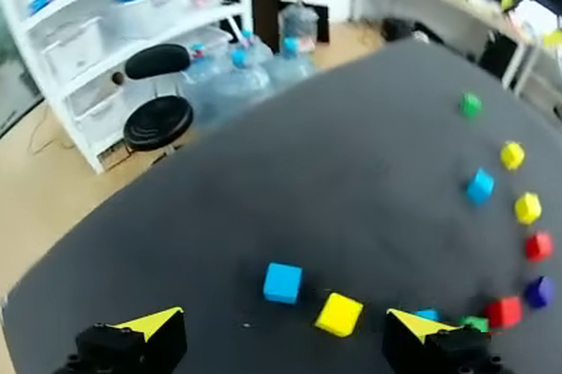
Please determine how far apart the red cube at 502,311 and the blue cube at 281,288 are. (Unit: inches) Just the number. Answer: 10
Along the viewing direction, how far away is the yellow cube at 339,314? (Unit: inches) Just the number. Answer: 9
